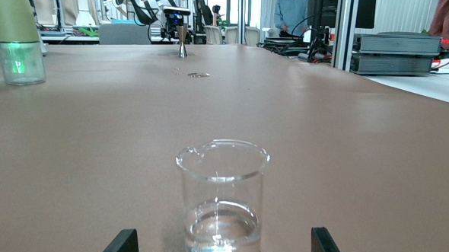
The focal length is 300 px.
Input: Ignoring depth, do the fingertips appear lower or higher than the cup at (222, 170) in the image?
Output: Lower
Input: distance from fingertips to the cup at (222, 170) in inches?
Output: About 1.4 in
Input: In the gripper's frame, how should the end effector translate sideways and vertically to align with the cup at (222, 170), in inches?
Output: Left by 0.1 in; up by 1.2 in
